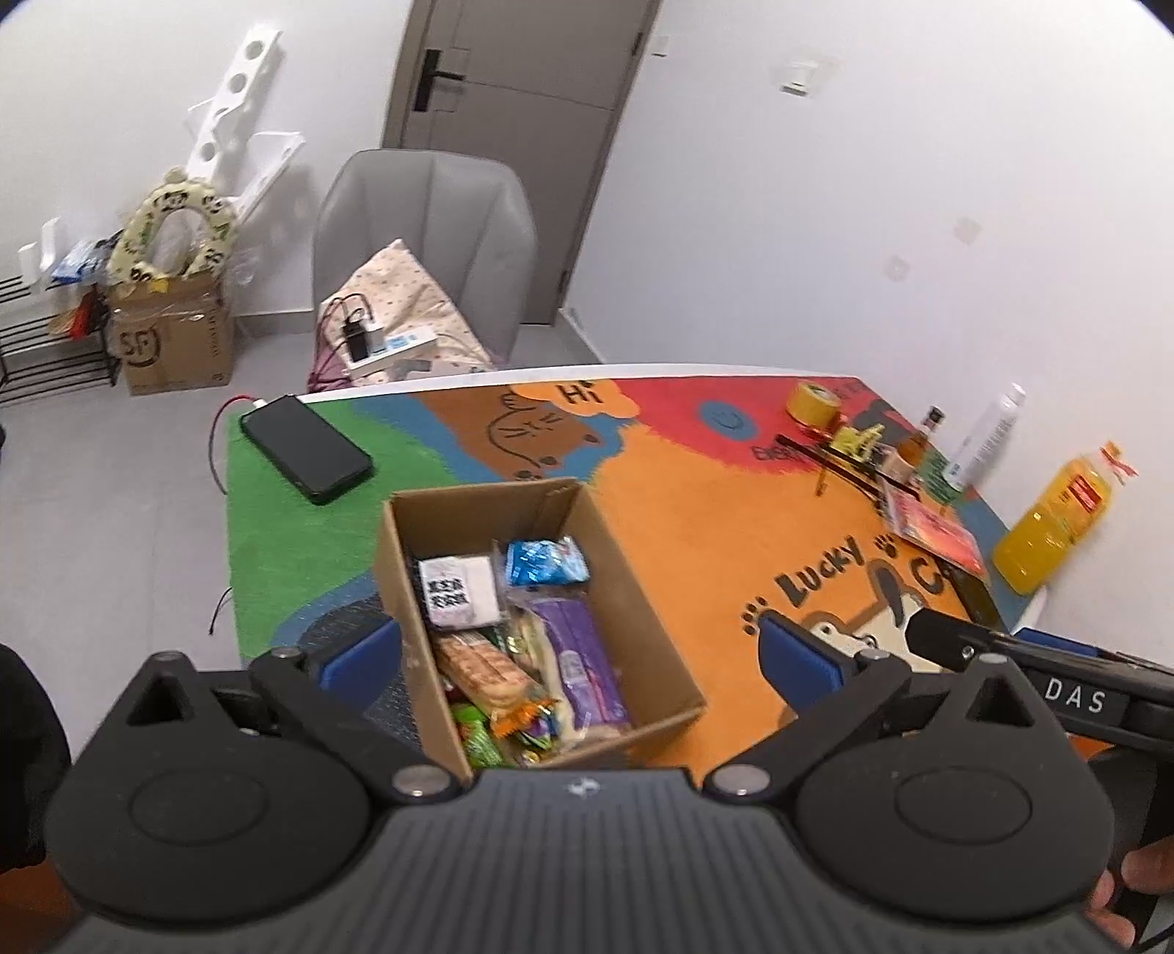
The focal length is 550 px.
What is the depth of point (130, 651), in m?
0.882
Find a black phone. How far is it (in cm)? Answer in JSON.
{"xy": [305, 448], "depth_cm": 49.4}
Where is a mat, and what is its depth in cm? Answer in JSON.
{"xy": [698, 529], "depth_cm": 58.5}
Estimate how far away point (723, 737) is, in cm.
40.9
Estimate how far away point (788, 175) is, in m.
1.218
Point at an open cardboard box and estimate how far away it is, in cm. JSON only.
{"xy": [632, 580], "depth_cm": 38.0}
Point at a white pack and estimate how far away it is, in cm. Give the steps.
Location: (457, 591)
Opposite edges: (456, 556), (465, 629)
Span in the image = sqrt((465 - 456)**2 + (629 - 556)**2) = 74 px
Actual span ~ 5.2 cm
Depth = focal length * actual span / span in the image = 550 * 5.2 / 74 = 38.6 cm
